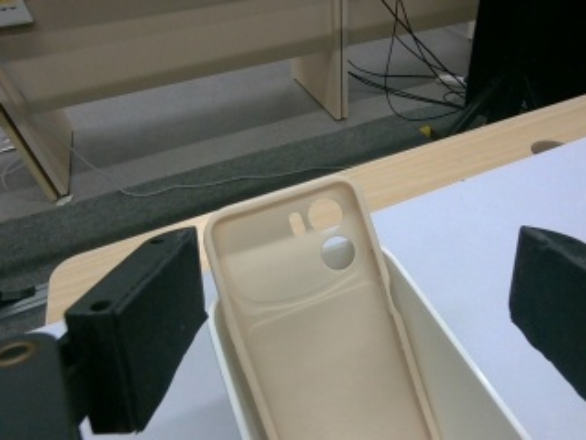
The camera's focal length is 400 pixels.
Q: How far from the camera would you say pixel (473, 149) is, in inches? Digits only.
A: 18.4
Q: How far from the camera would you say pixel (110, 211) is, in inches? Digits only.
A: 60.6
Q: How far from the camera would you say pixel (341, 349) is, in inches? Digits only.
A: 8.0
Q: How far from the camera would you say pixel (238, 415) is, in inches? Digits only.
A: 6.1
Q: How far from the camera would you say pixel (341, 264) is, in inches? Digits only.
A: 8.3
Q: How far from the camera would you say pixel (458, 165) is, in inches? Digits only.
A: 17.6
